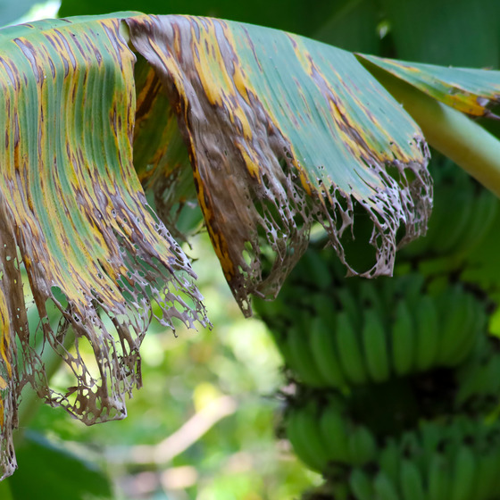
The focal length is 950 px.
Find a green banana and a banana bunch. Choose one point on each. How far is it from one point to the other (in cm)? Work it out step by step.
Green banana: at (426, 334), depth ≈ 141.7 cm
Banana bunch: at (378, 332), depth ≈ 140.5 cm
Offset in the image plane ≈ 7.5 cm
Depth offset = 141.7 − 140.5 = 1.2 cm
Straight-line distance = √(offset in the image plane² + depth offset²) = √(7.5² + 1.2²) = 7.6 cm
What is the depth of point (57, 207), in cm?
93.0
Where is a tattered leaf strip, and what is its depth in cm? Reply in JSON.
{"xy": [282, 145], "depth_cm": 100.9}
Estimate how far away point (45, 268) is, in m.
0.879
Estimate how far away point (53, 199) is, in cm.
93.3
